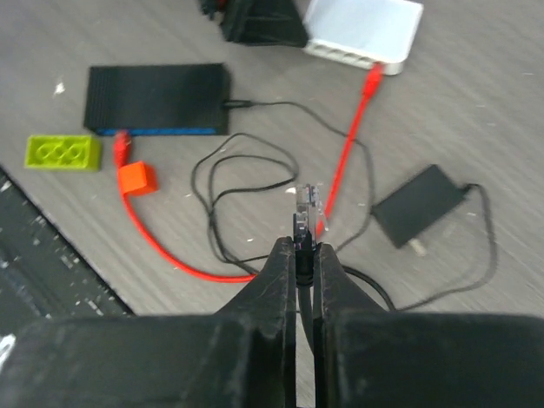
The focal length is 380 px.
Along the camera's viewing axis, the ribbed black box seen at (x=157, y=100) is 0.36 meters out.
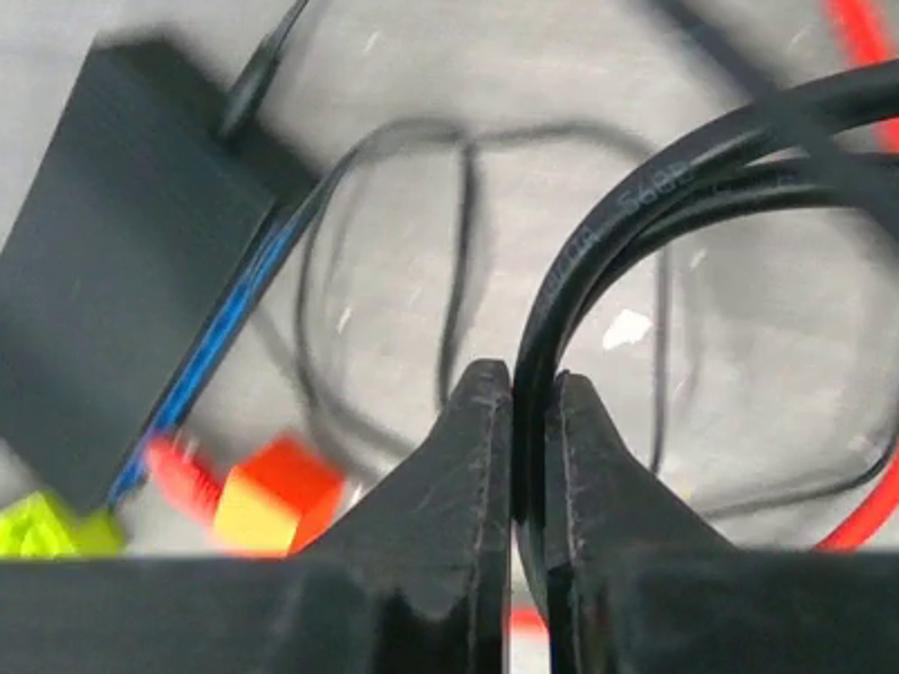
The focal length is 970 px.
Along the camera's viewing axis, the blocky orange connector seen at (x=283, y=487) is 0.28 meters out.
